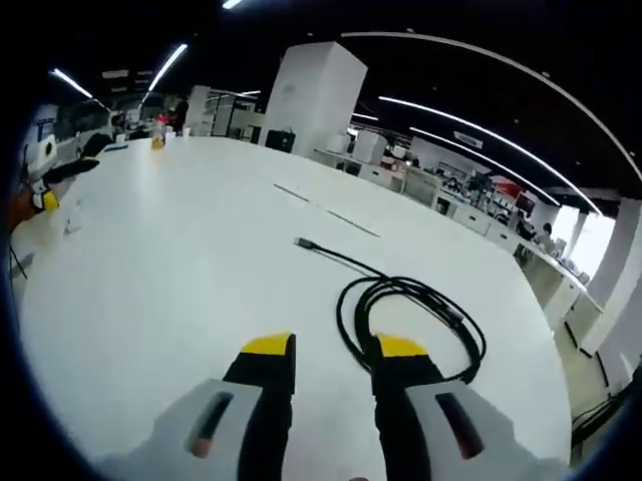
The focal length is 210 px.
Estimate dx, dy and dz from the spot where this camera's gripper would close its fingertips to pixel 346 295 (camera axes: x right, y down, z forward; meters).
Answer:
(0.004, -0.001, 0.096)

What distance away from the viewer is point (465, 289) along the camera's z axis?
306 millimetres

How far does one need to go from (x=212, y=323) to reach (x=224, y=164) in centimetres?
64.4

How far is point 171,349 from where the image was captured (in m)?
0.105

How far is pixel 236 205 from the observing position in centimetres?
34.9

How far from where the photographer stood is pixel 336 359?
0.148 m

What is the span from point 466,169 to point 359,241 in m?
5.759

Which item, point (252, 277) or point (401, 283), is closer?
point (252, 277)

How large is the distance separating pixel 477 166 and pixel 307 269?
600.0 cm

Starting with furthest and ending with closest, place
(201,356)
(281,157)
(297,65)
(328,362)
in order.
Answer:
(297,65)
(281,157)
(328,362)
(201,356)

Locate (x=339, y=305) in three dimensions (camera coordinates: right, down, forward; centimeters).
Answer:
(0.7, 5.9, 20.0)

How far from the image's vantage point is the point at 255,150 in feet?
3.634

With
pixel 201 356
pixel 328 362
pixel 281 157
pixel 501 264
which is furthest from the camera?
pixel 281 157

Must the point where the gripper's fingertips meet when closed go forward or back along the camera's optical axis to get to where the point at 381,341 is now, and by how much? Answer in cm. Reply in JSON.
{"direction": "back", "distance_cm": 3.1}

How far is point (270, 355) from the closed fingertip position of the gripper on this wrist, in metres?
0.060

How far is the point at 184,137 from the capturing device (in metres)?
1.244

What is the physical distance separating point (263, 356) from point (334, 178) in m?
0.813

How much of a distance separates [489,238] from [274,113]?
3628 mm

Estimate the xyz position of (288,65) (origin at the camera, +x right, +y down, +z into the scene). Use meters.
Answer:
(-0.758, -3.097, 2.618)

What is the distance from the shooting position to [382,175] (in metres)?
2.343

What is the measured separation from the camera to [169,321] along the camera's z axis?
12.4 centimetres

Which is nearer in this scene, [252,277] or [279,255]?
[252,277]

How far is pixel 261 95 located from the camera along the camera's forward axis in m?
3.248

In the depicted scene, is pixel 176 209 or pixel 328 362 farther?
pixel 176 209

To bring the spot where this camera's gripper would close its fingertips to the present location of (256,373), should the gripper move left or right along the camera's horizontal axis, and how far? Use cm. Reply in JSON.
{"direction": "left", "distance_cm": 4.2}

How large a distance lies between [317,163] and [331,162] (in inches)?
93.31

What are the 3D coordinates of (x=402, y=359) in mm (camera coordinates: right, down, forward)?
(31, 51, 81)
